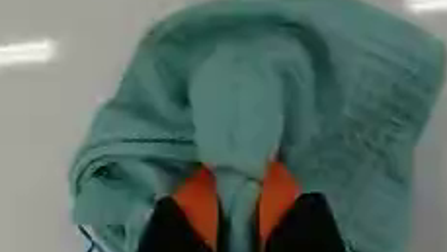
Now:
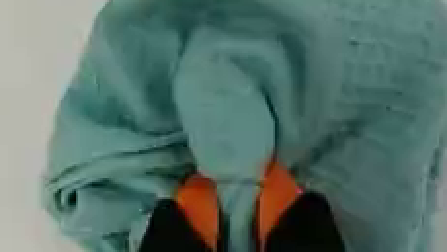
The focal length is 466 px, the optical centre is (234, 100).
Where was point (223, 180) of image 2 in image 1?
moved
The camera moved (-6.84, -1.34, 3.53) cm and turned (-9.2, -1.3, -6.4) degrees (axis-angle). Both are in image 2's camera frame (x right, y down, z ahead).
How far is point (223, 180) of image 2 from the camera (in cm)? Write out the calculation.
Match in image 1: it moved, so can't triangulate
Depth ≈ 14.1 cm
